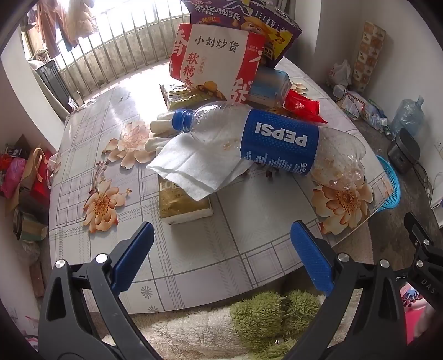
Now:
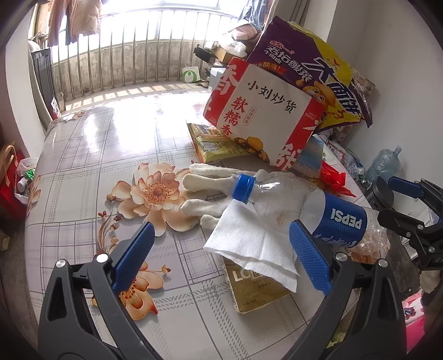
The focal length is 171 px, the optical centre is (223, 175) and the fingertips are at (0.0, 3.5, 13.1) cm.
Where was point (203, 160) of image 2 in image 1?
[168, 109]
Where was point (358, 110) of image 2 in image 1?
[281, 24]
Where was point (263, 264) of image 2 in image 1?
[177, 174]
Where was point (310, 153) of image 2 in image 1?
[265, 84]
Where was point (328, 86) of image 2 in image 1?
[253, 16]
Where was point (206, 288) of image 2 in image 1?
[151, 204]
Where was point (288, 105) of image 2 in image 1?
[231, 46]
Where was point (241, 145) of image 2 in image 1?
[203, 91]
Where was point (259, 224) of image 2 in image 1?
[195, 147]
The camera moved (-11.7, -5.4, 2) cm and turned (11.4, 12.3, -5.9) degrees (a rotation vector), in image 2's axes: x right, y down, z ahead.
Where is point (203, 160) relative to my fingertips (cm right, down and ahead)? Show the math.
In image 1: (168, 109)
Lens distortion: too large to triangulate
Depth ≈ 24.9 cm
Right of the camera = (x - centre x) * depth / focal length = (203 - 223) * 24.9 / 171 = -2.9 cm
Down from the camera = (y - centre y) * depth / focal length = (160 - 175) * 24.9 / 171 = -2.2 cm
Offset = (right, down, depth) - fingertips = (-2.9, -2.2, 24.9) - (0.0, 3.5, 13.1) = (-2.9, -5.7, 11.8) cm
Between the fingers? no
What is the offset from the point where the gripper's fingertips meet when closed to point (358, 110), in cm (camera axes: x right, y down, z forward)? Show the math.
In image 1: (281, 24)
Lens distortion: too large to triangulate
Depth ≈ 14.7 cm
Right of the camera ≈ 16.5 cm
Down from the camera ≈ -8.0 cm
Offset = (right, down, depth) - fingertips = (16.5, -8.0, 14.7) - (0.0, 3.5, 13.1) = (16.5, -11.5, 1.6) cm
Between the fingers? no
